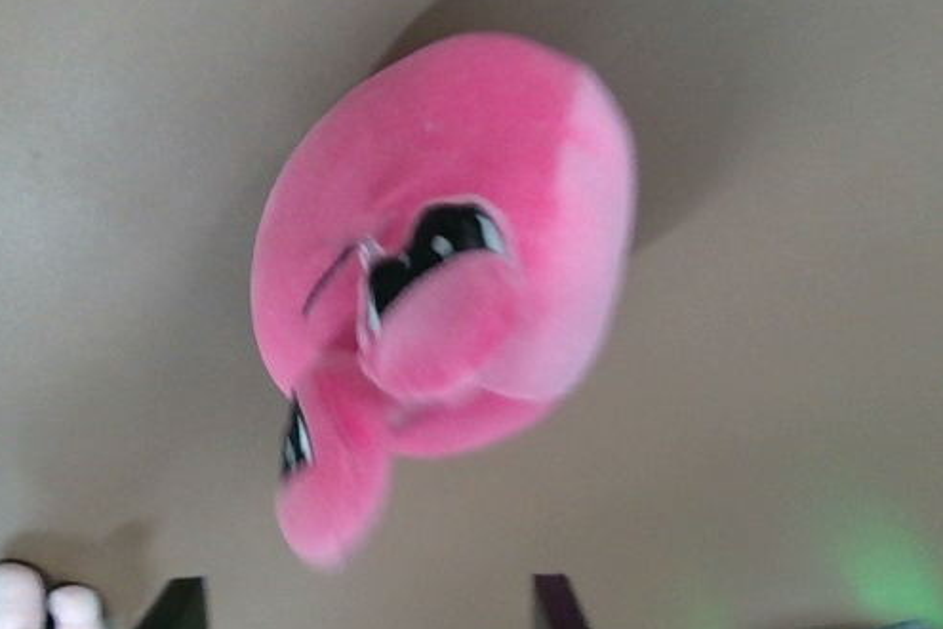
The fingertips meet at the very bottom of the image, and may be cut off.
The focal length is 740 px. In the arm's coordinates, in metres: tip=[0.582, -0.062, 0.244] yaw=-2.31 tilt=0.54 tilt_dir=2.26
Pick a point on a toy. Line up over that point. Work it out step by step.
Toy: pixel (452, 290)
Spot straight below the gripper: (399, 388)
Gap right in the picture ~ 0.015 m
Gap up in the picture ~ 0.029 m
Picture right, in the arm's axes = (cos(yaw), sin(yaw)) = (cos(-2.31), sin(-2.31)) = (-0.674, -0.739)
Picture up, in the arm's axes = (-sin(yaw), cos(yaw)) = (0.739, -0.674)
Move = gap right * picture right + gap up * picture up = 0.015 * (-0.674, -0.739) + 0.029 * (0.739, -0.674) = (0.011, -0.031) m
New position = tip + move = (0.582, -0.062) + (0.011, -0.031) = (0.593, -0.093) m
Length of the move = sqrt(0.011**2 + (-0.031)**2) = 0.033 m
Already lined up (within 0.02 m)? 0.033 >= 0.02, so no
